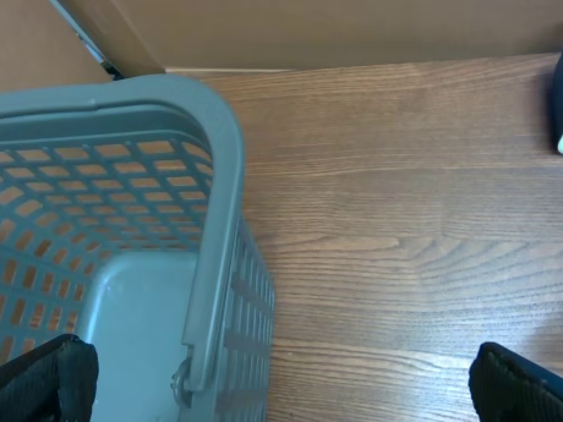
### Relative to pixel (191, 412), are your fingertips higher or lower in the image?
Higher.

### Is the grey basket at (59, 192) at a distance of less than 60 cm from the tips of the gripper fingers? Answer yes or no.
Yes.

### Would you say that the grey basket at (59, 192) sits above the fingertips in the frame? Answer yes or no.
Yes.

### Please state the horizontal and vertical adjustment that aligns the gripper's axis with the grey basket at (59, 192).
Left by 20.0 cm, down by 6.5 cm.

